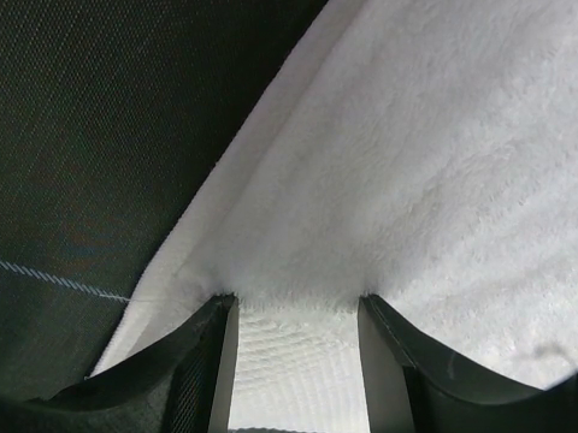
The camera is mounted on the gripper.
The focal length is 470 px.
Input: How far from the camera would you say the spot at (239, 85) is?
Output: 4.2 in
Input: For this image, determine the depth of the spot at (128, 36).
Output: 3.7 in
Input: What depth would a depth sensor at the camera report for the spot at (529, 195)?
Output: 5.3 in
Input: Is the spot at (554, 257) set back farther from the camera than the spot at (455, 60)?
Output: yep
